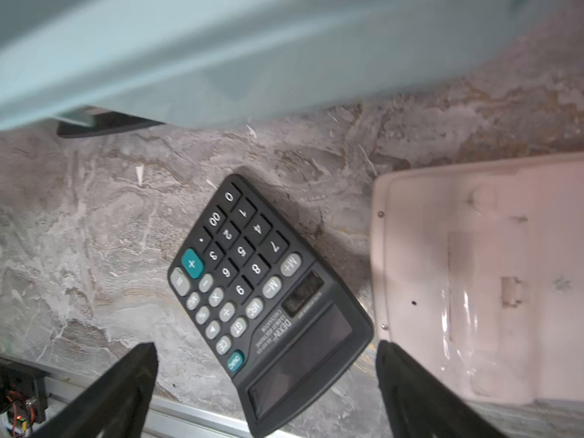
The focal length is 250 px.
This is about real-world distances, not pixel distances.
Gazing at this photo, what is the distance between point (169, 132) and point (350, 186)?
169 mm

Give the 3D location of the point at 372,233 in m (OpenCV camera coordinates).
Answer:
(0.052, 0.008, 0.168)

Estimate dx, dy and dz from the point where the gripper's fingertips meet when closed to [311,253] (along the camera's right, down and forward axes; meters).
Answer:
(0.021, -0.028, 0.068)

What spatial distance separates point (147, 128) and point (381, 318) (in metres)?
0.252

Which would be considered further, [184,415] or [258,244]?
[184,415]

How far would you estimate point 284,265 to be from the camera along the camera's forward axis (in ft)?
0.557

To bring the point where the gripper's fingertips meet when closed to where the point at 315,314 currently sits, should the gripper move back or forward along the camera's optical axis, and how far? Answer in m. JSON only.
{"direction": "forward", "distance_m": 0.064}

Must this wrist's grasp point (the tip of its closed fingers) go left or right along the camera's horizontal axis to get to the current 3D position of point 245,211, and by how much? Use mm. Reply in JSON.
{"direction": "left", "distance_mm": 27}

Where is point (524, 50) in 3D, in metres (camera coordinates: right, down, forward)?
(0.126, -0.086, 0.145)

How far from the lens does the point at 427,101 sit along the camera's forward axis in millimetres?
161

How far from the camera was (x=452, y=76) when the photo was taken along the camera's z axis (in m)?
0.151

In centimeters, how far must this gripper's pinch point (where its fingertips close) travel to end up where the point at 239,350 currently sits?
10.8

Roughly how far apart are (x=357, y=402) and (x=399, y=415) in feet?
0.424

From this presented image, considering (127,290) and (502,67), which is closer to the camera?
(502,67)

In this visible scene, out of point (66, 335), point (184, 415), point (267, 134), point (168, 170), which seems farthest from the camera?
point (66, 335)

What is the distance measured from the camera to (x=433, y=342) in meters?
0.151

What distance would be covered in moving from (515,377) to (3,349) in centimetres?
62.2

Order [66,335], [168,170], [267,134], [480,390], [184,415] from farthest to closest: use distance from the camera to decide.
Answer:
[66,335]
[184,415]
[168,170]
[267,134]
[480,390]

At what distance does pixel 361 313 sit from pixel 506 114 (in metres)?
0.135

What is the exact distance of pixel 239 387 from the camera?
0.612 ft

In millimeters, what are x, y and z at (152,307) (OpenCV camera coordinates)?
(-148, 87, 246)

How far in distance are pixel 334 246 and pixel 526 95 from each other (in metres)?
0.134

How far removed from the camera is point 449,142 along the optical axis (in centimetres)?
16.0

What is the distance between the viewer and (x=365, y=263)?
18.1 centimetres

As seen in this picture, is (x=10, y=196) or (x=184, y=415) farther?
(x=10, y=196)

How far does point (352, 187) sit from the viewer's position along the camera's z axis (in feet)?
0.587

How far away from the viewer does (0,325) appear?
34.3cm
